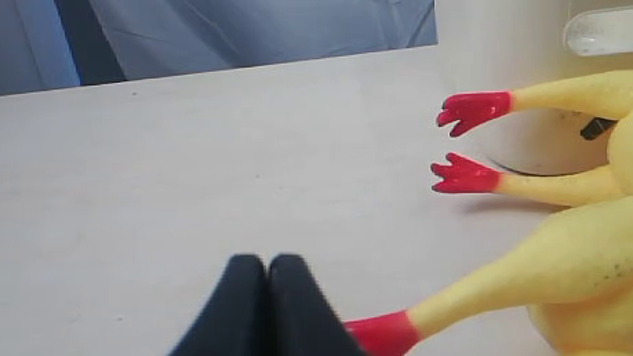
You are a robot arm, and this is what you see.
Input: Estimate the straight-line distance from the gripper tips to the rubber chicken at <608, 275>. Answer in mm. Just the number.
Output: 212
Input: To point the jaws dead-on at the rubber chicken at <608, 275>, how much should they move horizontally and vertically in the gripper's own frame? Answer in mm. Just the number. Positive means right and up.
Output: [139, -84]
